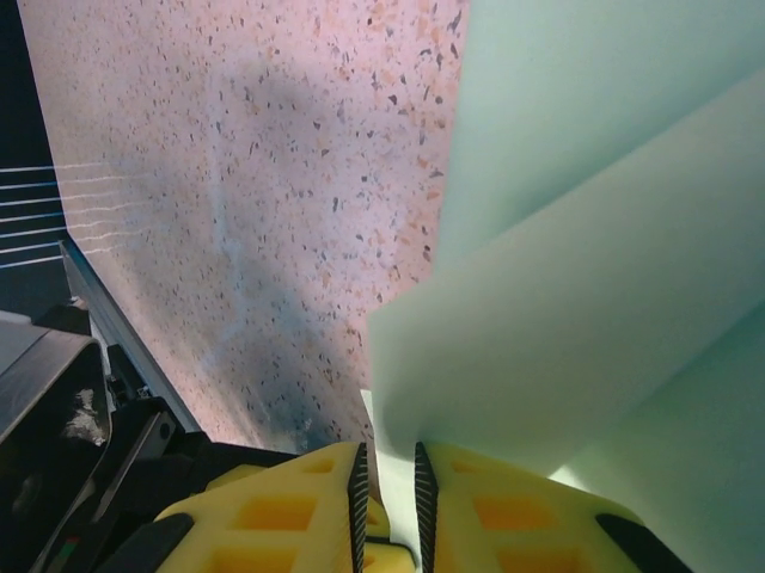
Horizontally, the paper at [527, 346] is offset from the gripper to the right.
